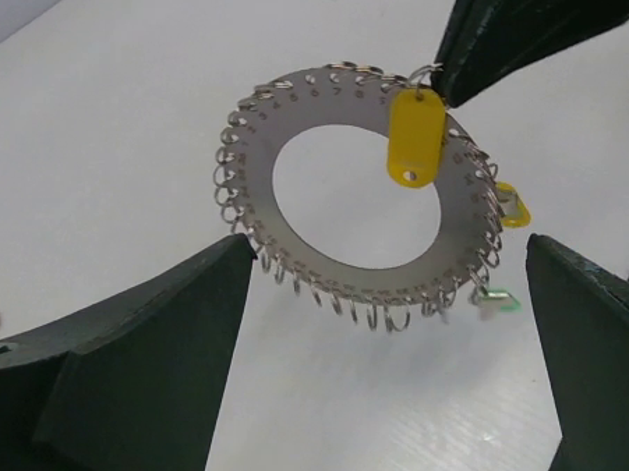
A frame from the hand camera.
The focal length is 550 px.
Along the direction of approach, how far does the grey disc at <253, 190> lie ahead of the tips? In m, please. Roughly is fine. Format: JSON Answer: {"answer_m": 0.10}
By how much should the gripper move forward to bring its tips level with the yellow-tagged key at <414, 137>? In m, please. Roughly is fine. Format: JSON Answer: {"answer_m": 0.08}
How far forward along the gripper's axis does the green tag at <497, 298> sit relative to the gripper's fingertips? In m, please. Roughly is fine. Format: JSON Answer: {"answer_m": 0.12}
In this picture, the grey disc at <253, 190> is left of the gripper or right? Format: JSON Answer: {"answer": "left"}
